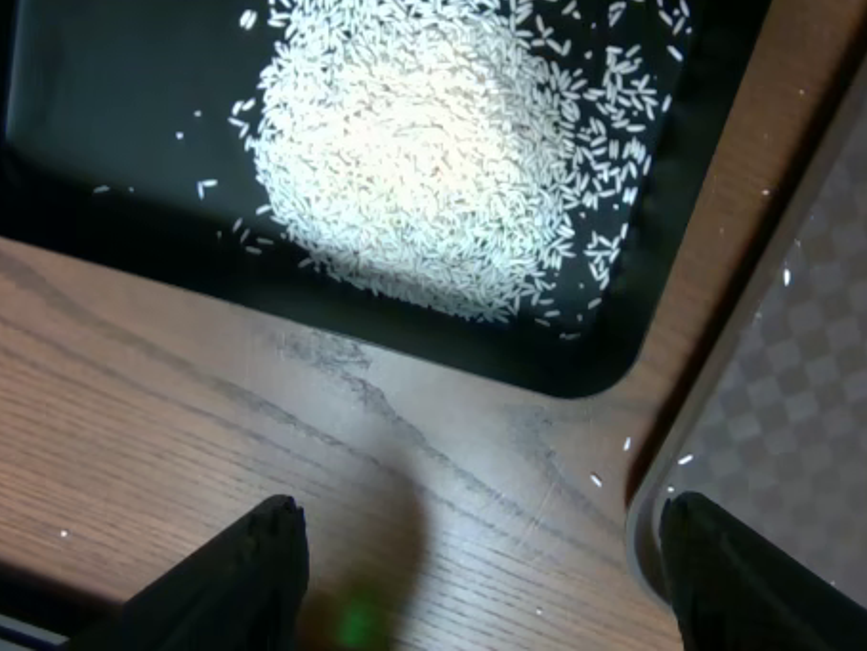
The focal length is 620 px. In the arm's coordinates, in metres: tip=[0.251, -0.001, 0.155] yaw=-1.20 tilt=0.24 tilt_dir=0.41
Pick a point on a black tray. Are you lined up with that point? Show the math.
Black tray: at (0, 147)
Going straight down, the gripper lands at: (479, 306)
Error right in the image ~ -0.192 m
Error up in the image ~ 0.062 m
Image right, in the arm's axes = (cos(yaw), sin(yaw)) = (cos(-1.20), sin(-1.20)) = (0.362, -0.932)
Image up, in the arm's axes = (-sin(yaw), cos(yaw)) = (0.932, 0.362)
Move = error right * image right + error up * image up = -0.192 * (0.362, -0.932) + 0.062 * (0.932, 0.362) = (-0.012, 0.201) m
Target = tip + move = (0.251, -0.001) + (-0.012, 0.201) = (0.239, 0.200) m
Length of the move = sqrt((-0.012)**2 + 0.201**2) = 0.201 m
Lined up (within 0.02 m)? 0.201 >= 0.02, so no
